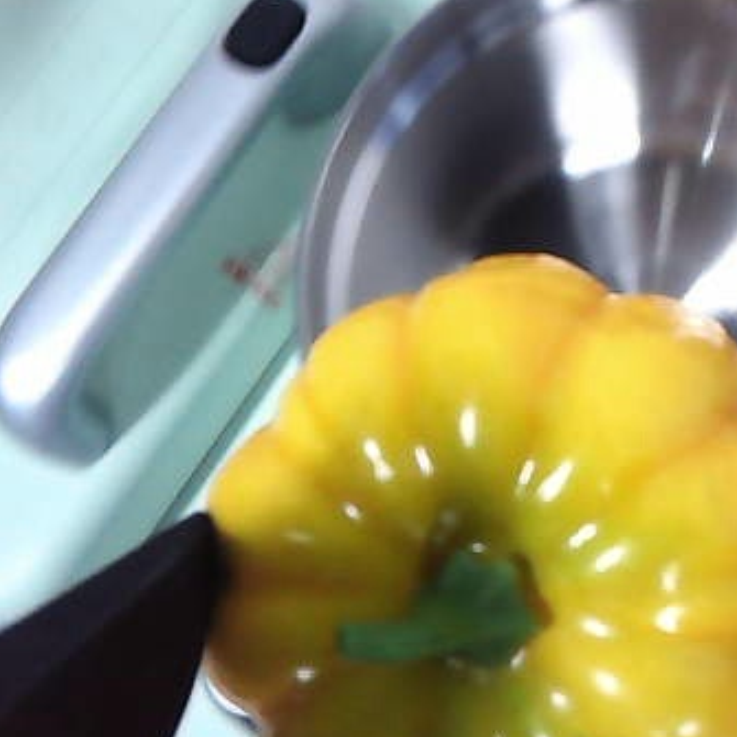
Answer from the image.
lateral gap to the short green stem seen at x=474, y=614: left by 0.5 centimeters
